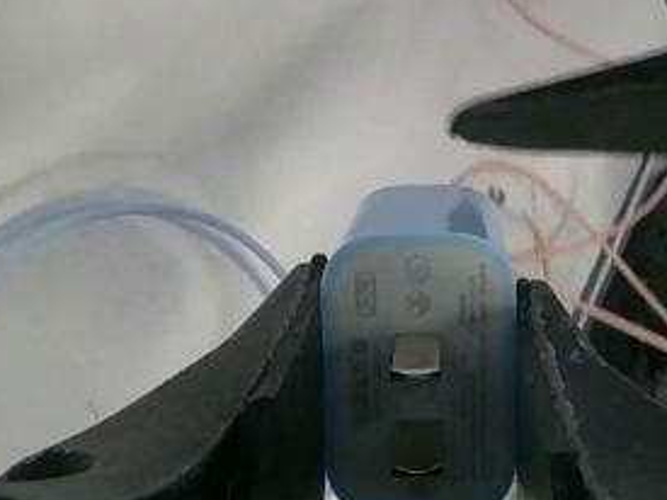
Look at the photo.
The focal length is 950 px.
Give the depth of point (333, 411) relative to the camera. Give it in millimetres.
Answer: approx. 118 mm
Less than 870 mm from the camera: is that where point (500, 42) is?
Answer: yep
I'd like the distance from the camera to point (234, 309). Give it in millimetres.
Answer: approx. 325 mm
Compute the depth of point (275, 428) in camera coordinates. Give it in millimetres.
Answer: approx. 91 mm
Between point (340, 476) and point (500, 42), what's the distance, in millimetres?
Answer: approx. 355 mm
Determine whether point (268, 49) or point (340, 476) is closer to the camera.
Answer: point (340, 476)
